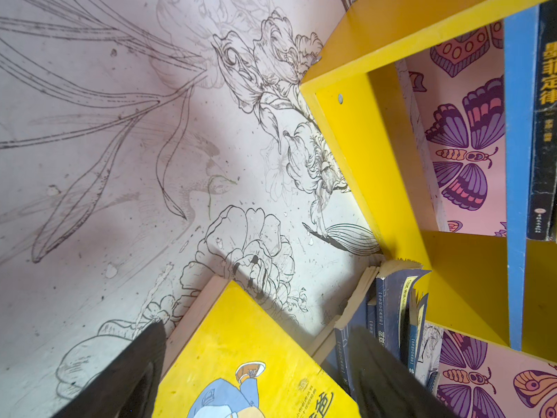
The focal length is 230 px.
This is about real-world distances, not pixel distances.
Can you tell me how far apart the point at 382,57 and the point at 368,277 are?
0.761ft

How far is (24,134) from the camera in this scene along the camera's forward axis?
89mm

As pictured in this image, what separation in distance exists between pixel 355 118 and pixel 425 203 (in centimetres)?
33.1

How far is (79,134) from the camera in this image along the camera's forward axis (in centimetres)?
10.3

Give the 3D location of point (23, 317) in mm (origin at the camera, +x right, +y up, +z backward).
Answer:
(-109, -44, -91)

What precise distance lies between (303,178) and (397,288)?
0.620ft

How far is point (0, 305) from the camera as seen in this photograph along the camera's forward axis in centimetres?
8.6

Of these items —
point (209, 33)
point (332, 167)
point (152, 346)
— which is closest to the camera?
point (152, 346)

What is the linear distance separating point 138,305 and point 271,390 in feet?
0.363

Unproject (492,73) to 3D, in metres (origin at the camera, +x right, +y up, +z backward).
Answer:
(0.364, 0.217, -0.437)

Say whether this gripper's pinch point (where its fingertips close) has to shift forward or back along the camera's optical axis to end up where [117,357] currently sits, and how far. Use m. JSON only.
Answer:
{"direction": "back", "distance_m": 0.027}

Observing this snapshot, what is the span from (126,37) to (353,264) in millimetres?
302

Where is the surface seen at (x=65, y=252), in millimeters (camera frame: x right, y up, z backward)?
(-100, -19, -100)

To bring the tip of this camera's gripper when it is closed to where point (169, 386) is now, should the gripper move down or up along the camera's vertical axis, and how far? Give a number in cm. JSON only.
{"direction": "down", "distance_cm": 4.1}

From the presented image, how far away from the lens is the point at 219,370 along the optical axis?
0.471 ft

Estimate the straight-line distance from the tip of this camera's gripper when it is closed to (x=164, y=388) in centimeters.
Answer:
7.0

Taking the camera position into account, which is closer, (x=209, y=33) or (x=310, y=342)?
(x=209, y=33)

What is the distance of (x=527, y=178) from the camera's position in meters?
0.204

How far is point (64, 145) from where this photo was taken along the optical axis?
98 millimetres

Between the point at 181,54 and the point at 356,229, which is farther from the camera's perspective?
the point at 356,229

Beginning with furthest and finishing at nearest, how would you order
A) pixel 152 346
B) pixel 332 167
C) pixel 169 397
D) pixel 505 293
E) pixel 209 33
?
1. pixel 505 293
2. pixel 332 167
3. pixel 209 33
4. pixel 169 397
5. pixel 152 346

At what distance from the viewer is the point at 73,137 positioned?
10.1 cm

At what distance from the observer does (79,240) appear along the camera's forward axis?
10.4 cm

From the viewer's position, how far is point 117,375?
0.204 ft

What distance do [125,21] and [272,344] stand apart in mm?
205

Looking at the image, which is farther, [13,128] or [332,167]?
[332,167]

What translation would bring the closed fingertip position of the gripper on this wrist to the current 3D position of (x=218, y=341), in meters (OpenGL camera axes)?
(-0.027, -0.026, -0.047)
